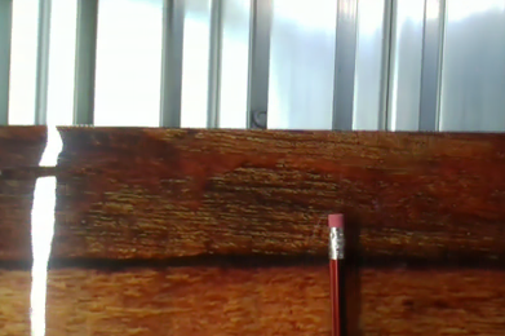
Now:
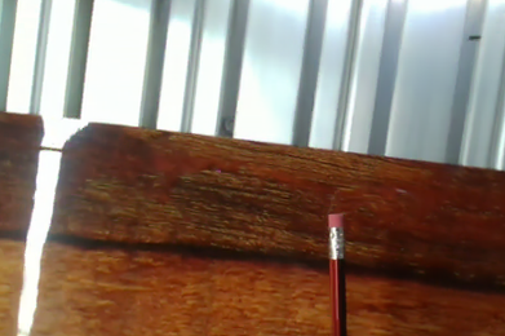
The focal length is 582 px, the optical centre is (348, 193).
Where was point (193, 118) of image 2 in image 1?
[219, 113]
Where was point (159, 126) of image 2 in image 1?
[183, 124]
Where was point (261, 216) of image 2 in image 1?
[306, 213]
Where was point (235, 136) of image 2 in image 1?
[269, 127]
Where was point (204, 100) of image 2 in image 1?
[230, 90]
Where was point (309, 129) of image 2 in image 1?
[350, 111]
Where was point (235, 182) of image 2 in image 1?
[274, 178]
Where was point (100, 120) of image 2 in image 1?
[115, 124]
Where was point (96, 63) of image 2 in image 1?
[106, 62]
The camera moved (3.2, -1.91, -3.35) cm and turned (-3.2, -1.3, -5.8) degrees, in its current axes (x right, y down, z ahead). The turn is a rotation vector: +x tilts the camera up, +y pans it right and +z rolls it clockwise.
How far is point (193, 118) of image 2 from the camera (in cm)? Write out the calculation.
In image 1: (219, 113)
Lens distortion: small
With the camera's turn undone = (219, 113) rotated by (3.2, 1.3, 5.8) degrees = (242, 68)
Parallax in y = 68 − 118 = -50 px
Pixels from centre = 68 − 193 = -125 px
Depth = (focal length × move down − pixels from centre × move ahead) / parallax = (582 × (-1.91) − (-125) × (-3.35)) / (-50) = (-1111.62 − 418.75) / (-50) = -1530.37 / (-50) = 30.6 cm
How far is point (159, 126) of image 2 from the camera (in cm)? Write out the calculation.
In image 1: (183, 124)
Lens distortion: small
With the camera's turn undone = (183, 124) rotated by (3.2, 1.3, 5.8) degrees = (205, 76)
Parallax in y = 76 − 126 = -50 px
Pixels from centre = 76 − 193 = -117 px
Depth = (focal length × move down − pixels from centre × move ahead) / parallax = (582 × (-1.91) − (-117) × (-3.35)) / (-50) = (-1111.62 − 391.95) / (-50) = -1503.57 / (-50) = 30.1 cm
